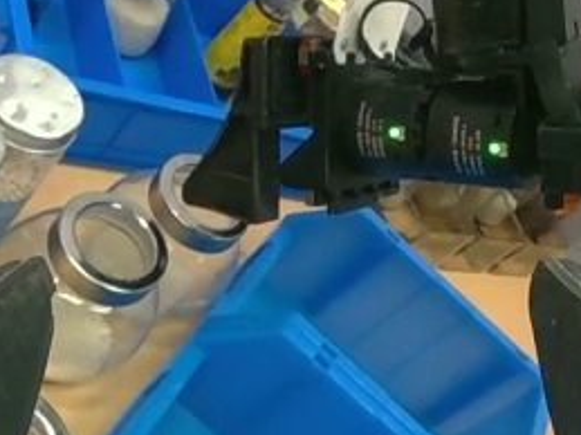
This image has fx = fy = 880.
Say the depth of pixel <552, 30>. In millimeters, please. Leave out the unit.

400

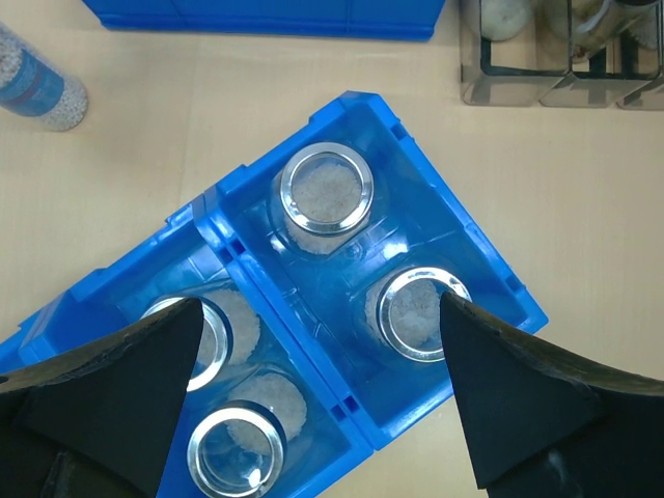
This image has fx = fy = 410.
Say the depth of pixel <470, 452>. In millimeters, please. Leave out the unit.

113

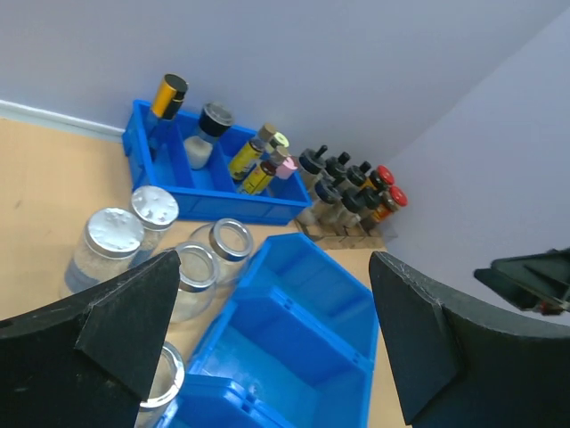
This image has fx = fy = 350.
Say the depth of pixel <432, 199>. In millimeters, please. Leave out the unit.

935

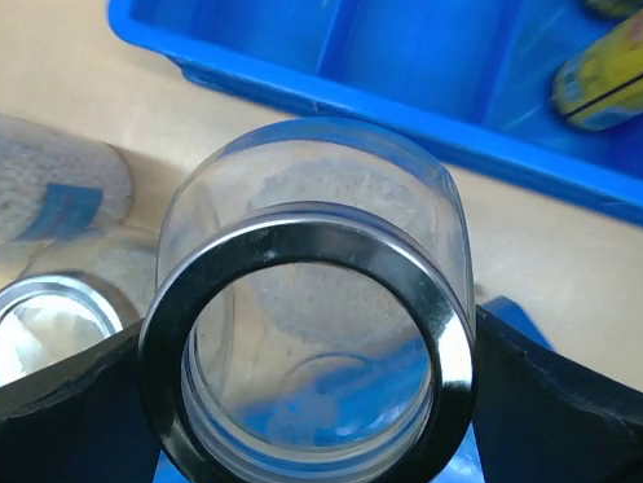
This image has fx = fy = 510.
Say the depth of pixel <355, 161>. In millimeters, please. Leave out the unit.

117

